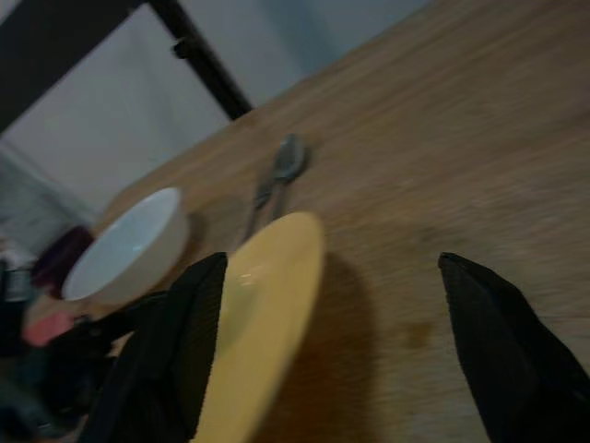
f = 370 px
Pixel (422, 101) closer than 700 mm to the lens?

Yes

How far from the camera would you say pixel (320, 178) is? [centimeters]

Around 33.5 cm

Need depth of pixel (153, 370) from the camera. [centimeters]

Around 6.5 cm

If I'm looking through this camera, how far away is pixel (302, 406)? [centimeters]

Around 17.5 cm

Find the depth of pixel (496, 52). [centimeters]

Around 31.8 cm

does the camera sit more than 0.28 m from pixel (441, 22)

Yes

